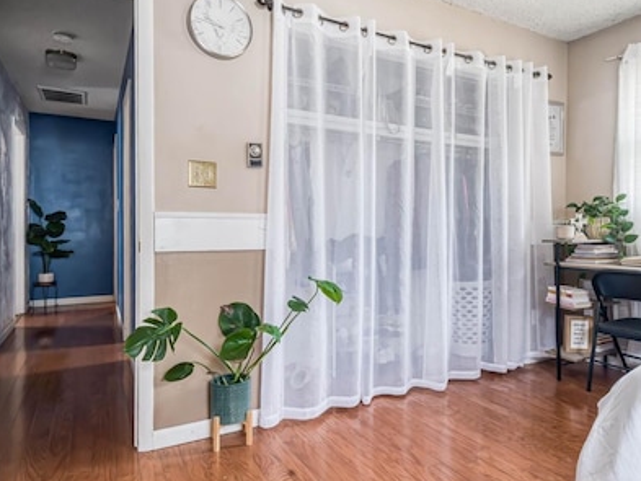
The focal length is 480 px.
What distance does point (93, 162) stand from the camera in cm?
669

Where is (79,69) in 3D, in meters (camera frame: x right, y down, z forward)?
(-2.11, -1.51, 4.66)

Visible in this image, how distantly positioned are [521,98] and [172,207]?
2.38 m

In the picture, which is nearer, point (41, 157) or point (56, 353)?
point (56, 353)

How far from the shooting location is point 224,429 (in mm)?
2291

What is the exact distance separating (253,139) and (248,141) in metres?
0.03

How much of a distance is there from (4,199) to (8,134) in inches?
26.9

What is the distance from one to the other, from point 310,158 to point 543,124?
185 cm

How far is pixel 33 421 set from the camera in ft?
8.38

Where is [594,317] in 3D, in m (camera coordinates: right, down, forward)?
(1.81, 0.50, 2.95)

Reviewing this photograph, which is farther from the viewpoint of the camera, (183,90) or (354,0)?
(354,0)

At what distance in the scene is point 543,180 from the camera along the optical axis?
3.29 m

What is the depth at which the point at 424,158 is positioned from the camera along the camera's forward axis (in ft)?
9.38

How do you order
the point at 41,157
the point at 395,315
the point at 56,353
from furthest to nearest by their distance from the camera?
1. the point at 41,157
2. the point at 56,353
3. the point at 395,315

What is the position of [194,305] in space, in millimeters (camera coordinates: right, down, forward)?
(-572, 311, 2303)

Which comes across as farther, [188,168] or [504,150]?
[504,150]

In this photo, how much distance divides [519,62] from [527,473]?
8.62 feet

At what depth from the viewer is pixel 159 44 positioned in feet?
7.46

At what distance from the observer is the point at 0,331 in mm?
4479

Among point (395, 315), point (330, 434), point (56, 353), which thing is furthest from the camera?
point (56, 353)

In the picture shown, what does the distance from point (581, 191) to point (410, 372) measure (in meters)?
1.98

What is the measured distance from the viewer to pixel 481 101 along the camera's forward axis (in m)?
3.04

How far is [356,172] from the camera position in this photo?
260 centimetres
